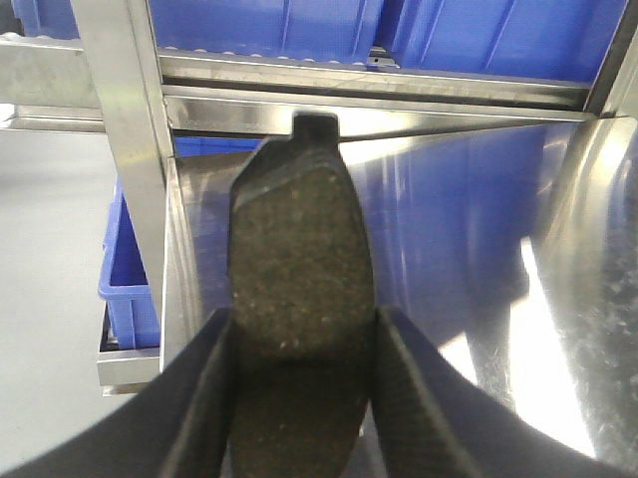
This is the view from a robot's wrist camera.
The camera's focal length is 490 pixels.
Q1. please estimate depth for the shiny steel table seen at [469, 229]
[A] 7.9cm
[B] 47.0cm
[C] 14.3cm
[D] 25.9cm
A1. [B]

Q2. Need depth of pixel [159, 384] from the camera.
[A] 4.0cm
[B] 8.5cm
A2. [B]

Q3. Which is more close to camera, pixel [225, 344] or pixel [536, 55]?
[A] pixel [225, 344]
[B] pixel [536, 55]
A3. [A]

Q4. If you measured from the camera, would pixel [130, 31] or pixel [313, 436] be closer?
[A] pixel [130, 31]
[B] pixel [313, 436]
A4. [B]

Q5. i need the depth for pixel [285, 284]
[A] 7.0cm
[B] 10.4cm
A5. [B]

Q6. How far away does pixel [118, 129] sit from the point where this was shot?
[A] 51.9cm
[B] 5.6cm
[C] 11.7cm
[D] 24.7cm
A6. [A]

